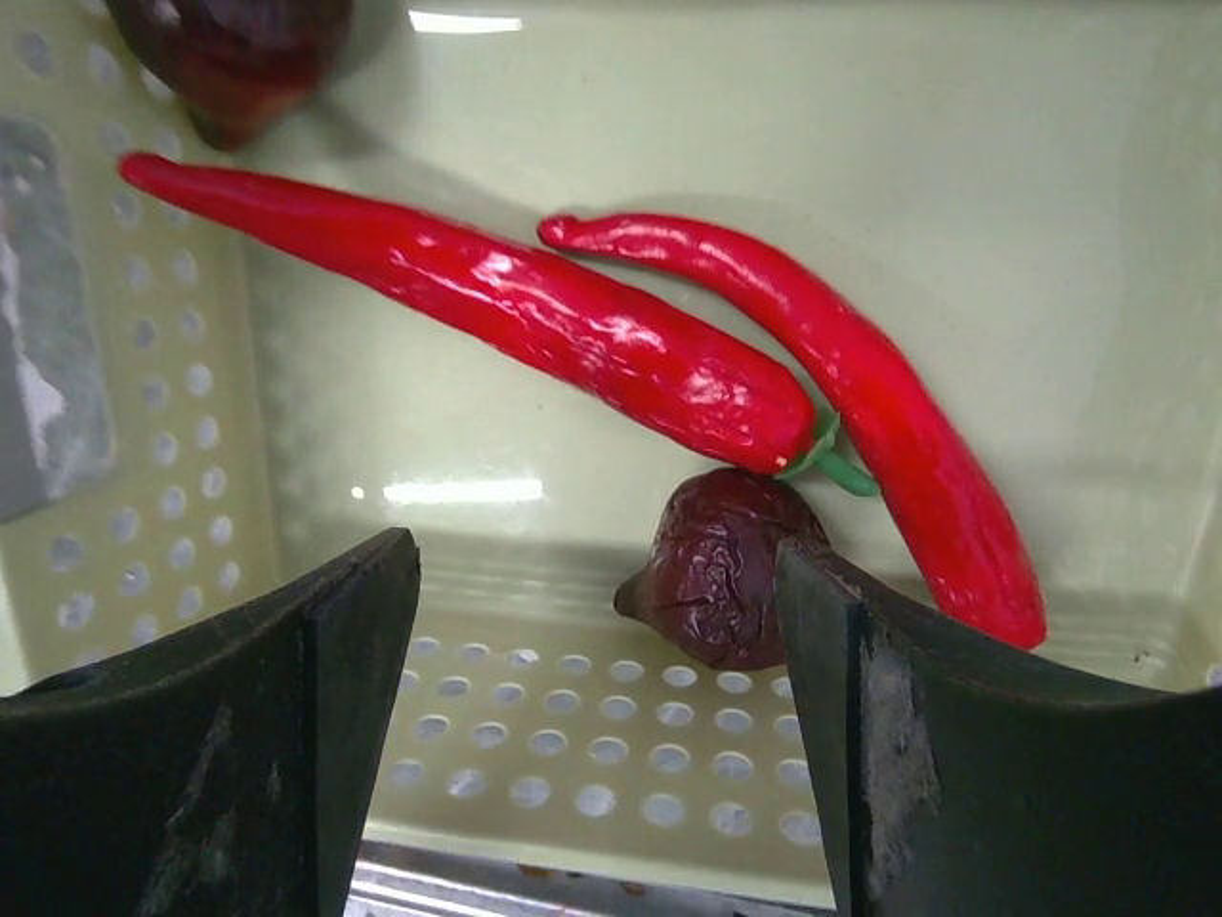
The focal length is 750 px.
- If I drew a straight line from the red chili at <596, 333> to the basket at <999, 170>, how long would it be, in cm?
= 10.3
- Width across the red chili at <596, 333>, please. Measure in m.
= 0.024
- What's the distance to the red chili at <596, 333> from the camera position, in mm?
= 177
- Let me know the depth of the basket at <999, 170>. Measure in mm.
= 176
